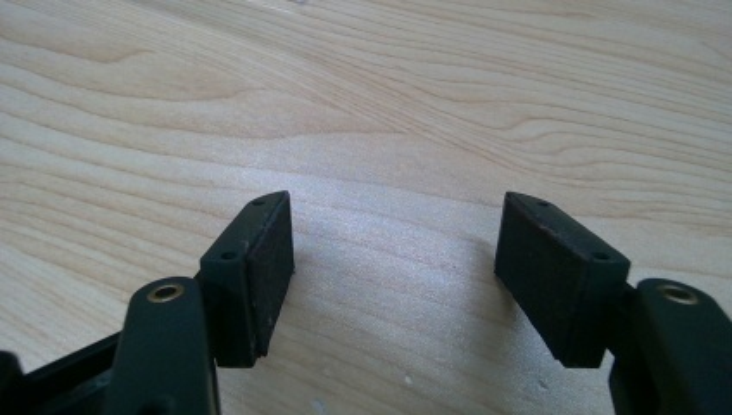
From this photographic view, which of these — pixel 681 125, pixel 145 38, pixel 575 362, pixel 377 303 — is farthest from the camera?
pixel 145 38

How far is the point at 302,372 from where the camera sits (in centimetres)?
9.2

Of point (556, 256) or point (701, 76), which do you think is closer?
point (556, 256)

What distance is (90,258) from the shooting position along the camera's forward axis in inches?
4.16

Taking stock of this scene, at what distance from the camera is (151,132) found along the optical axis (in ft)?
0.42

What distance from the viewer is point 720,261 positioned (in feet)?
0.35

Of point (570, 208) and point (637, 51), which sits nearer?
point (570, 208)

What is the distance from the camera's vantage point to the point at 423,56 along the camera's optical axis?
0.15 meters

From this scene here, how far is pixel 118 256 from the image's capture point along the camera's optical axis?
0.347 feet

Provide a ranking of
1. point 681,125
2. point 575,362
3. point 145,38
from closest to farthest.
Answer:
point 575,362 → point 681,125 → point 145,38

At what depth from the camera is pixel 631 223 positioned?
0.366 feet

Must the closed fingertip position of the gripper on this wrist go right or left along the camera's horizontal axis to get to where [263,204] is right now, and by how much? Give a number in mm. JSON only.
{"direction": "left", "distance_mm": 31}

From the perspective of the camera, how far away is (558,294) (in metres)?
0.07

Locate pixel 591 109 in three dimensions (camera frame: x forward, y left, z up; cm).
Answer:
(13.4, -8.3, 3.6)

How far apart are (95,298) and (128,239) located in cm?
1.8

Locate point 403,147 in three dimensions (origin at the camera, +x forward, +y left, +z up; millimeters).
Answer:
(125, -14, 20)

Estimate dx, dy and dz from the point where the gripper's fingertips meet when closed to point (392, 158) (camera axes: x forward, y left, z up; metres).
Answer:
(0.013, -0.001, 0.020)

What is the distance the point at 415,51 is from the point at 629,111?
0.08m

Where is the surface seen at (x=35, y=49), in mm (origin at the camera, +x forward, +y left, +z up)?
(149, 131, 64)

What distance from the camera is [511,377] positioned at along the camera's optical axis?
91mm

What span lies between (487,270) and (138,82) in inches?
5.52

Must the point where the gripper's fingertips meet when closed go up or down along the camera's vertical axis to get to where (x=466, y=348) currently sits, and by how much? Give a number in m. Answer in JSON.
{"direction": "down", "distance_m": 0.032}

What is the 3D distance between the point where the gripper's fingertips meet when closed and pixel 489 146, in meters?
0.04

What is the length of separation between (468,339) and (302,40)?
0.417ft

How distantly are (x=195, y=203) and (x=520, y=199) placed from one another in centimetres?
9.2

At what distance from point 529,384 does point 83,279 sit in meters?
0.12

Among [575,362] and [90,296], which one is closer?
[575,362]
